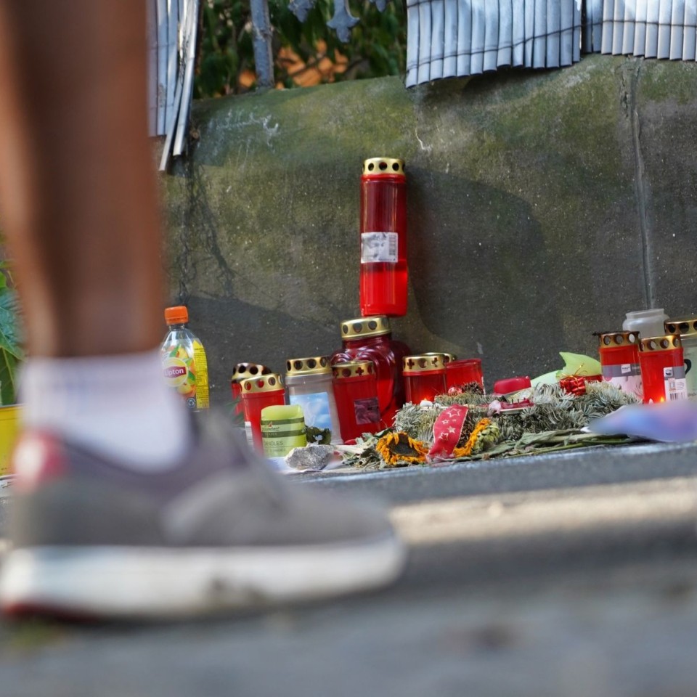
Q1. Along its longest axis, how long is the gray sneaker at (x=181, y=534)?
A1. around 0.29 metres

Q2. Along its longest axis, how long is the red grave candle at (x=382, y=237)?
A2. around 0.25 metres

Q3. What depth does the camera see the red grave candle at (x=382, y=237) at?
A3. around 2.81 metres

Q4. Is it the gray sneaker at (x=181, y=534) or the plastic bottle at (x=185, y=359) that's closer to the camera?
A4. the gray sneaker

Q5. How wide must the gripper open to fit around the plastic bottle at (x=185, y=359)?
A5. around 0.07 metres

